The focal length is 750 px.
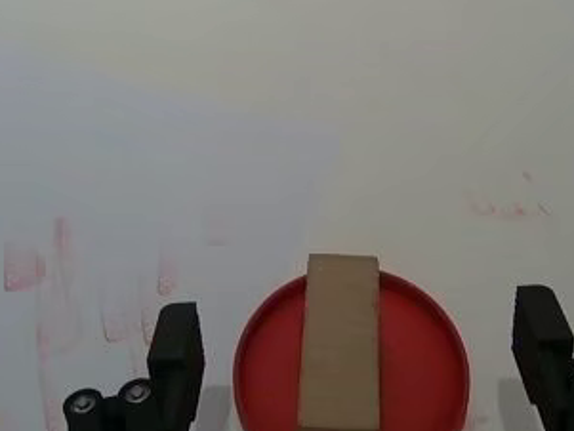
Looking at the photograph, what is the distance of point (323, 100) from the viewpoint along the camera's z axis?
29.4cm

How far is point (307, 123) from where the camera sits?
0.287 m

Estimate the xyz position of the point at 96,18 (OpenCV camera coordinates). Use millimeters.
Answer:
(-82, -85, 321)

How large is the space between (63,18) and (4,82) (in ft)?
0.141

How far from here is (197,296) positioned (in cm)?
24.2

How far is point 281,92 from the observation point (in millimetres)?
296

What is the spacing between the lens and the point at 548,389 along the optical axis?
156 mm

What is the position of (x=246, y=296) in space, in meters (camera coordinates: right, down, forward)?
(-0.012, 0.025, 0.242)

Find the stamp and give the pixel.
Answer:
(342,369)

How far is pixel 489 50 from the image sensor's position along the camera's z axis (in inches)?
12.33

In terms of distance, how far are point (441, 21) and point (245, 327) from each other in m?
0.176

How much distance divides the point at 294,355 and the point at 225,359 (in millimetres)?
22

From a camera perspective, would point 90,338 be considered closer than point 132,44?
Yes

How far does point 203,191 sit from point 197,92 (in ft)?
0.163

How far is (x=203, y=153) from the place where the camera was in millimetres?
277

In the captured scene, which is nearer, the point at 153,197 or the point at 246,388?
the point at 246,388

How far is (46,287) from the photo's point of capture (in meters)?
0.243

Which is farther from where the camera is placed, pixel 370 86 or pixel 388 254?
pixel 370 86
